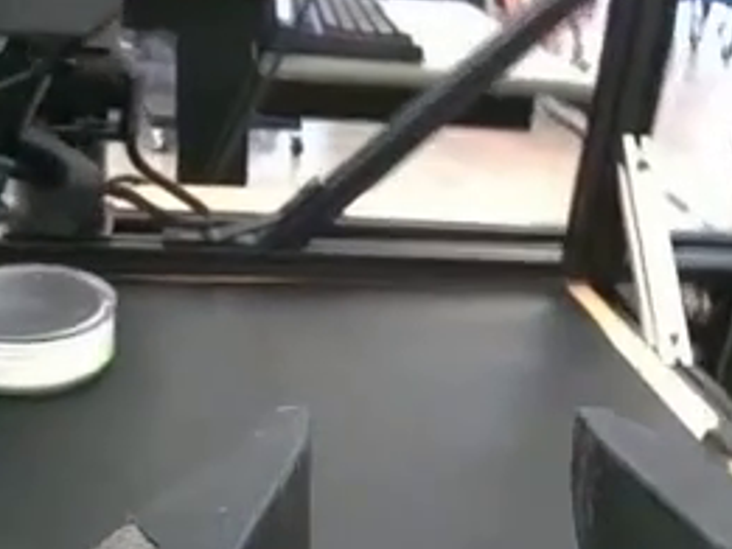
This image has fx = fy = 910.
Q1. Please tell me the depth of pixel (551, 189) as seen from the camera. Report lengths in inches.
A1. 33.2 in

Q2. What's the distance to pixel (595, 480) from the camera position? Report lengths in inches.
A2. 3.7 in

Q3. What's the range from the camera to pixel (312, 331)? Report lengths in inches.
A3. 21.0 in

